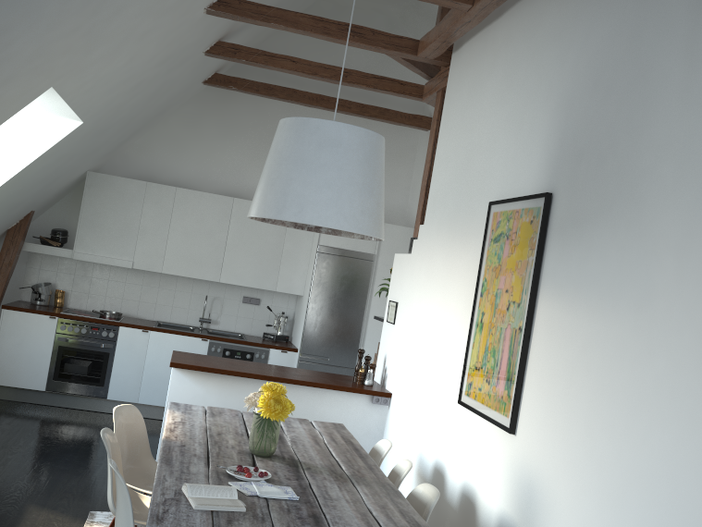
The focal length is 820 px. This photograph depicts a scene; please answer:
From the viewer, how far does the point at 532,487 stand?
368cm

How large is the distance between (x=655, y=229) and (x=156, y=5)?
3422 mm

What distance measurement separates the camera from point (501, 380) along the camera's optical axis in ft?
13.6

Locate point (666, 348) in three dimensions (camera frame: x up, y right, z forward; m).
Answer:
(-0.29, 1.09, 2.84)

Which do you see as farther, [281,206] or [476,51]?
[476,51]

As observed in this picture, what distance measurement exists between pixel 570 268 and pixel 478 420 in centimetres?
117

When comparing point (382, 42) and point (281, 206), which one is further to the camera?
point (382, 42)

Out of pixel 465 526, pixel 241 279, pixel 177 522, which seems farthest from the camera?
pixel 241 279

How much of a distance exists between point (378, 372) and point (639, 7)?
4041mm

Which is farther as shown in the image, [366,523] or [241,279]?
[241,279]

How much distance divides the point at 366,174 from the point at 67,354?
205 inches

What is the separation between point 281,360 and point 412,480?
10.7ft

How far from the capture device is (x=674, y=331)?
2.80 metres

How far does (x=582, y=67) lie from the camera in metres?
3.89

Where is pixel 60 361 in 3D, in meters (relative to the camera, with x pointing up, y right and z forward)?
(-0.96, -2.84, 8.06)

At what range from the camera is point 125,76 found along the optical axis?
606cm

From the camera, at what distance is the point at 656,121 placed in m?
3.15

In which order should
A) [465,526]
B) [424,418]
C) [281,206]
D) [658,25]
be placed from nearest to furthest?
[658,25]
[281,206]
[465,526]
[424,418]

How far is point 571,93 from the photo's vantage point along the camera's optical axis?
3.97 m

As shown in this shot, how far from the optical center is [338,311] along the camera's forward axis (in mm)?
8532

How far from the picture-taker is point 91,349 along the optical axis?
811 cm

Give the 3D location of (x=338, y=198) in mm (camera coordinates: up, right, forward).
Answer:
(305, -56, 3827)

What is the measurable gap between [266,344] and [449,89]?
353 centimetres
